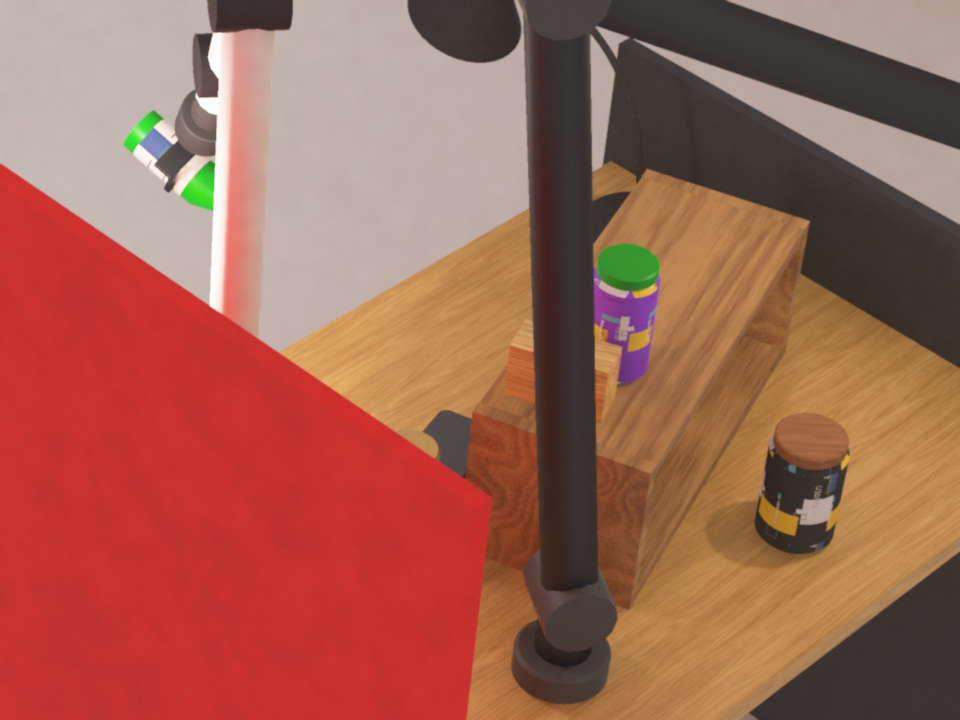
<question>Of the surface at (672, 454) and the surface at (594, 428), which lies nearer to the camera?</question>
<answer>the surface at (594, 428)</answer>
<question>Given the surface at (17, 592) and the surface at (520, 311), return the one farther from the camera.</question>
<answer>the surface at (520, 311)</answer>
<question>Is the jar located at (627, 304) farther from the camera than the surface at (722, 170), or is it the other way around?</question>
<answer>the surface at (722, 170)</answer>
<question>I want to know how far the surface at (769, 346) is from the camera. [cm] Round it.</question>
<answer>approximately 357 cm</answer>
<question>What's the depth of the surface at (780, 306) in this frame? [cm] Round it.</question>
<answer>approximately 353 cm</answer>
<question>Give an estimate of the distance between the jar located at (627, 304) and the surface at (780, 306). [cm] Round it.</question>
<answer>approximately 42 cm</answer>
